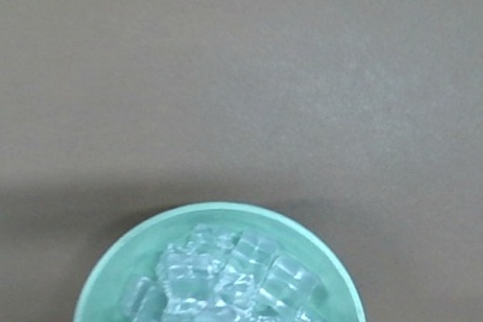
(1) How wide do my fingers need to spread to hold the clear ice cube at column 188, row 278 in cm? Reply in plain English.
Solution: The clear ice cube at column 188, row 278: about 2.9 centimeters.
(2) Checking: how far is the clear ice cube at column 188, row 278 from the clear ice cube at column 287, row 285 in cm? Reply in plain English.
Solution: They're about 4.9 centimeters apart.
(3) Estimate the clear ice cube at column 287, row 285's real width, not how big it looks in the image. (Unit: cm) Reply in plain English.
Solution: I'd estimate 2.4 centimeters.
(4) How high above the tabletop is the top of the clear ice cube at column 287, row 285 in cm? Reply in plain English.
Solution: It reaches 3.4 centimeters.
